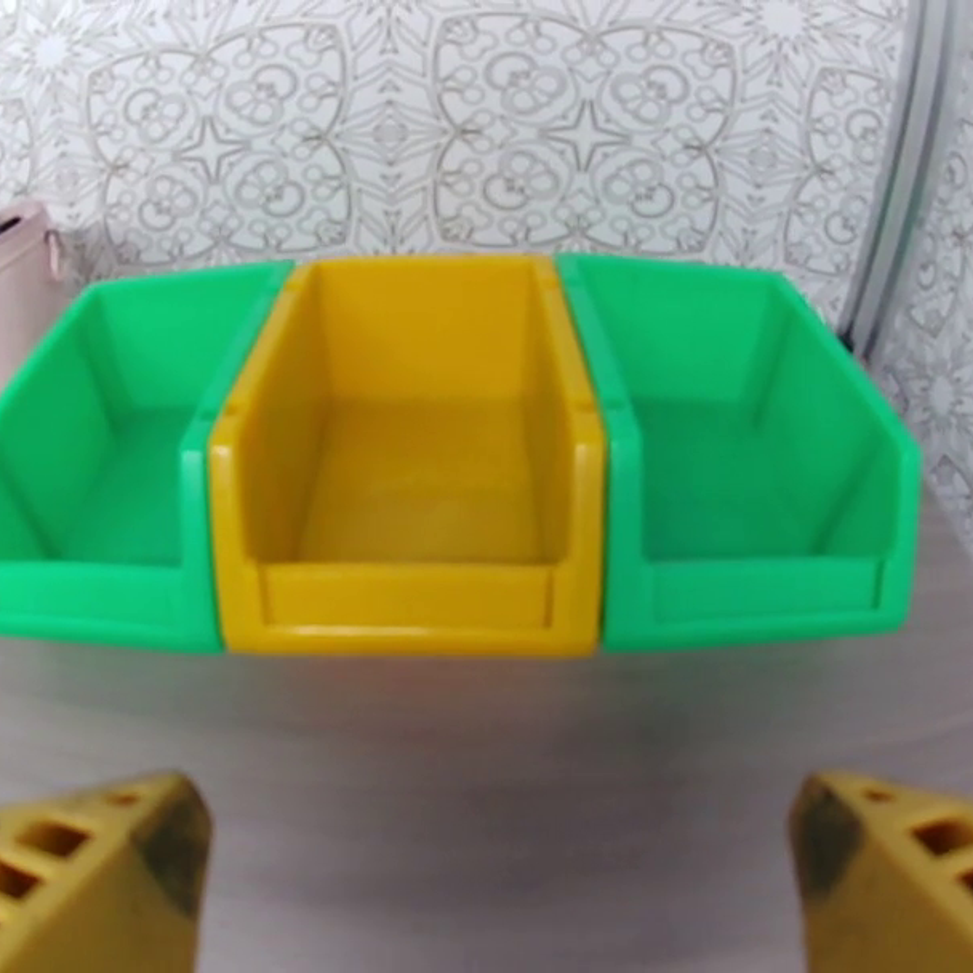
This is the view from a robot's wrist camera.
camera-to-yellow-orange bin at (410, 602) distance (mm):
199
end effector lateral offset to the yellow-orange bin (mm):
left 31
